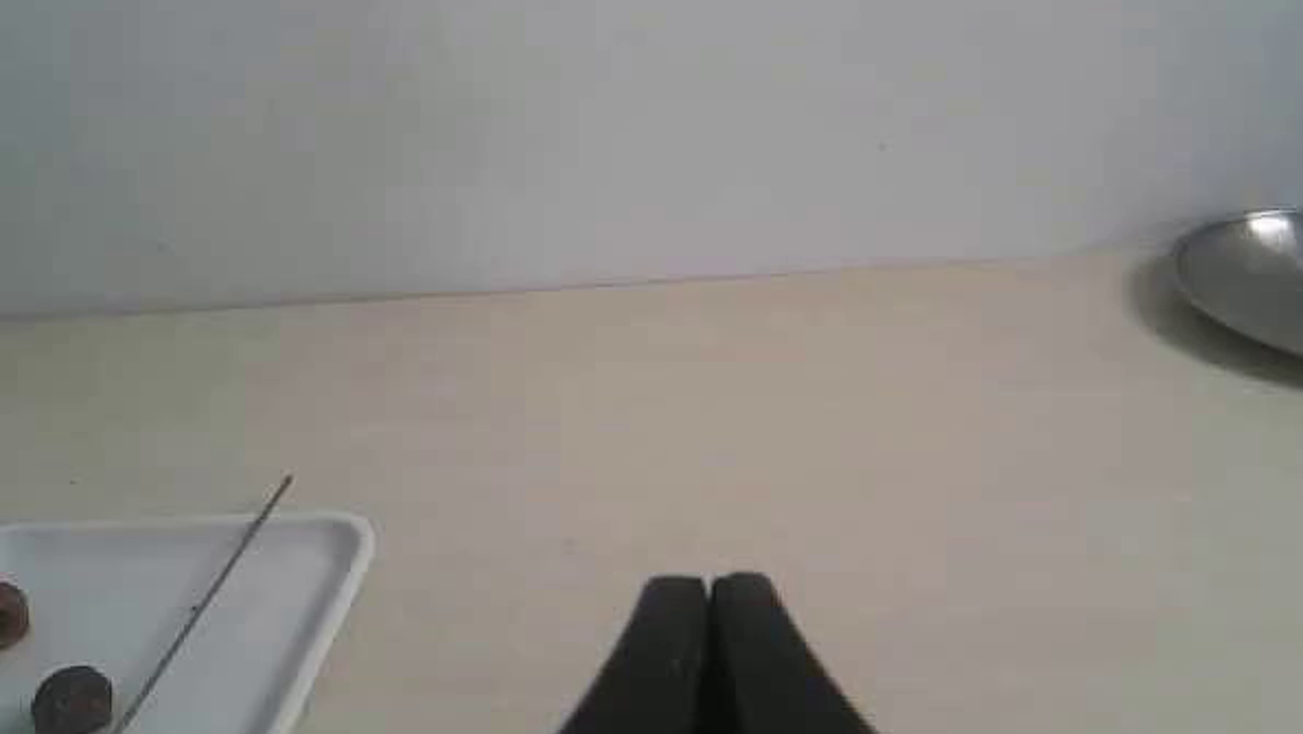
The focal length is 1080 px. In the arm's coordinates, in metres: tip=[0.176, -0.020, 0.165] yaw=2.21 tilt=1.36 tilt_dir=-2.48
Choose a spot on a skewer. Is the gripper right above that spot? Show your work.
Skewer: at (187, 627)
Going straight down, the gripper lands: below the picture
Gap right in the picture ≈ -0.207 m
Gap up in the picture ≈ 0.214 m
Picture right, in the arm's axes = (cos(yaw), sin(yaw)) = (cos(2.21), sin(2.21)) = (-0.597, 0.803)
Picture up, in the arm's axes = (-sin(yaw), cos(yaw)) = (-0.803, -0.597)
Move = gap right × picture right + gap up × picture up = -0.207 × (-0.597, 0.803) + 0.214 × (-0.803, -0.597) = (-0.048, -0.294) m
New position = tip + move = (0.176, -0.020) + (-0.048, -0.294) = (0.128, -0.314) m
Distance to move = √((-0.048)² + (-0.294)²) = 0.298 m
Lined up (within 0.02 m)? 0.298 ≥ 0.02, so no
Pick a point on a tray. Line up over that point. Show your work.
Tray: at (309, 581)
Going straight down, the gripper lands: below the picture
Gap right in the picture ≈ -0.169 m
Gap up in the picture ≈ 0.237 m
Picture right, in the arm's axes = (cos(yaw), sin(yaw)) = (cos(2.21), sin(2.21)) = (-0.597, 0.803)
Picture up, in the arm's axes = (-sin(yaw), cos(yaw)) = (-0.803, -0.597)
Move = gap right × picture right + gap up × picture up = -0.169 × (-0.597, 0.803) + 0.237 × (-0.803, -0.597) = (-0.089, -0.277) m
New position = tip + move = (0.176, -0.020) + (-0.089, -0.277) = (0.087, -0.297) m
Distance to move = √((-0.089)² + (-0.277)²) = 0.291 m
Lined up before the move (within 0.02 m)? 0.291 ≥ 0.02, so no
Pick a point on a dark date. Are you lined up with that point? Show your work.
Dark date: at (71, 700)
Going straight down, the gripper lands: below the picture
Gap right in the picture ≈ -0.221 m
Gap up in the picture ≈ 0.163 m
Picture right, in the arm's axes = (cos(yaw), sin(yaw)) = (cos(2.21), sin(2.21)) = (-0.597, 0.803)
Picture up, in the arm's axes = (-sin(yaw), cos(yaw)) = (-0.803, -0.597)
Move = gap right × picture right + gap up × picture up = -0.221 × (-0.597, 0.803) + 0.163 × (-0.803, -0.597) = (0.001, -0.275) m
New position = tip + move = (0.176, -0.020) + (0.001, -0.275) = (0.177, -0.295) m
Distance to move = √(0.001² + (-0.275)²) = 0.275 m
Lined up (within 0.02 m)? 0.275 ≥ 0.02, so no
